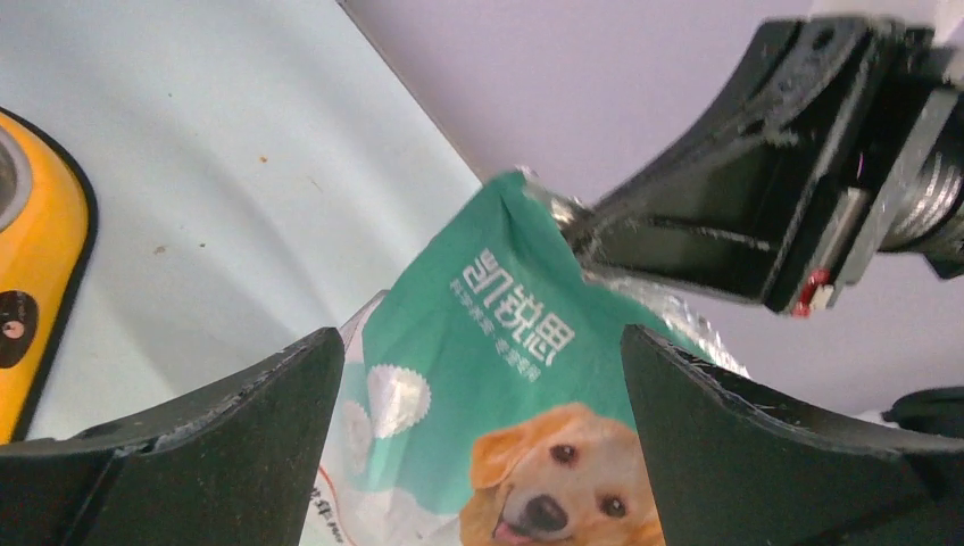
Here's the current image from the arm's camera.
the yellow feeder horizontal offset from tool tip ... 32.2 centimetres left
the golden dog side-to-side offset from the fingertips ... 3.7 centimetres right
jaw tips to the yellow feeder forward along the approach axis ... 18.9 centimetres
